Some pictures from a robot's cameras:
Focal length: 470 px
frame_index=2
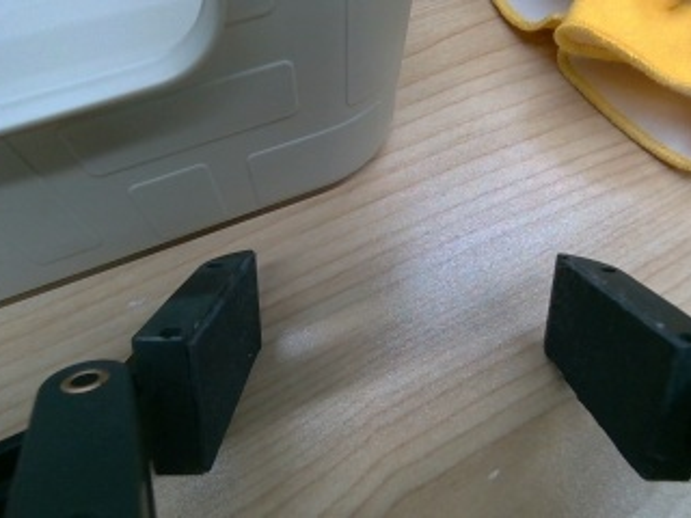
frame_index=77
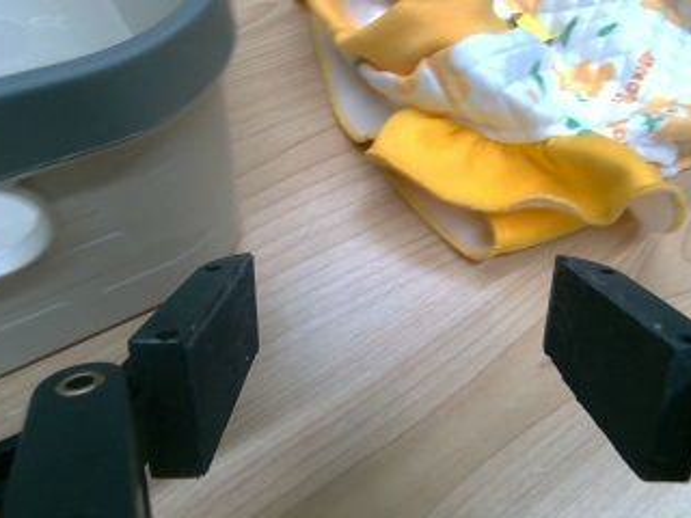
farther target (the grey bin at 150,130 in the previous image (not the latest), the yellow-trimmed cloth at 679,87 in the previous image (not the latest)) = the yellow-trimmed cloth
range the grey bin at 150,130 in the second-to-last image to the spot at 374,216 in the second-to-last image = 5.8 centimetres
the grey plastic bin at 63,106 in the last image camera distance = 7.7 centimetres
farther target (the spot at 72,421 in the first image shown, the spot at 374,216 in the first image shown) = the spot at 374,216 in the first image shown
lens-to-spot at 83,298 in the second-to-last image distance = 11.1 centimetres
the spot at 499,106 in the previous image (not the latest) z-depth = 14.2 centimetres
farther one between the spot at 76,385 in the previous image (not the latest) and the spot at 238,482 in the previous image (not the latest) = the spot at 238,482 in the previous image (not the latest)
